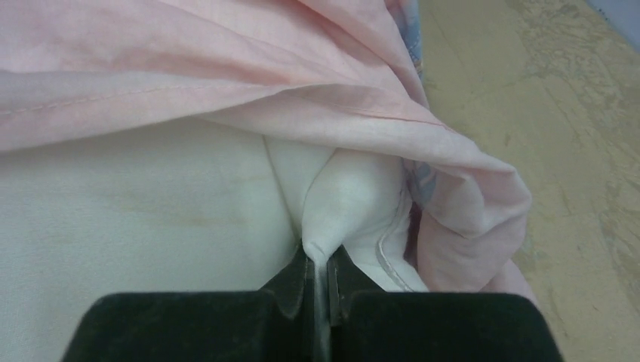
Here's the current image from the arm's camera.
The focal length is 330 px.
The distance between the camera and the surface at (499, 68) comes out to 33.2 centimetres.
The distance between the lens and the pillowcase at (226, 68) is 15.6 centimetres.
The surface at (184, 197) lies at roughly 15.5 centimetres from the camera.
A straight line from the surface at (84, 75) to the pillowcase at (226, 68) would be 6.8 centimetres long.
The surface at (330, 204) lies at roughly 13.6 centimetres from the camera.
The distance from the camera to the surface at (246, 41) is 15.9 centimetres.
